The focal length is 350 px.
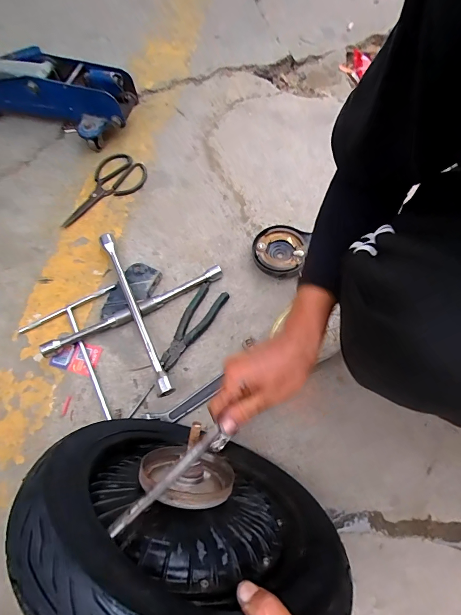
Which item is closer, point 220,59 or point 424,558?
point 424,558

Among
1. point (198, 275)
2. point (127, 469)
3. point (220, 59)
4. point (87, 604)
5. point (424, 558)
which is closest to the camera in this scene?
point (87, 604)

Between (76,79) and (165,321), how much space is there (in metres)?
0.521

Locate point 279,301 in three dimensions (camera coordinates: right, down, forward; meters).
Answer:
(0.093, -0.011, 0.654)

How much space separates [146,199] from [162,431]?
48.6cm

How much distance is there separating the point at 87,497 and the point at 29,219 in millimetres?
604

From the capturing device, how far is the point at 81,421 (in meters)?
0.588

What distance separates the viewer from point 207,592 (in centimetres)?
27.8

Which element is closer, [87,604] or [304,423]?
[87,604]

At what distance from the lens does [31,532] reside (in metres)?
0.264

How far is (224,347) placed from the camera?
0.637 meters

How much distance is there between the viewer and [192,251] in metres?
0.702

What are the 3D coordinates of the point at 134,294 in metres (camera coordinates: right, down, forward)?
(-0.184, -0.025, 0.669)

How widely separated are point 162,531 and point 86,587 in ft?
0.316

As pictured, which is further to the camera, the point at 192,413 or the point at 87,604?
the point at 192,413

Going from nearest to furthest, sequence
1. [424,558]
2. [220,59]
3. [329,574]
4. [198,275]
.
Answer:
[329,574] → [424,558] → [198,275] → [220,59]

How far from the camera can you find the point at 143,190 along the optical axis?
2.485 feet

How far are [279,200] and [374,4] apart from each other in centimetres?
80.3

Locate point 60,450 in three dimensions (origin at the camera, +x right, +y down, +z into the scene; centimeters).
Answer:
(-17.9, 15.0, 36.6)

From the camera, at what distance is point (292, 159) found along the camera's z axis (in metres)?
0.789

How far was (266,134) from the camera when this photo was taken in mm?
819

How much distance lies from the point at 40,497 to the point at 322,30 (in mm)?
1229

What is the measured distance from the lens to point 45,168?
28.66 inches
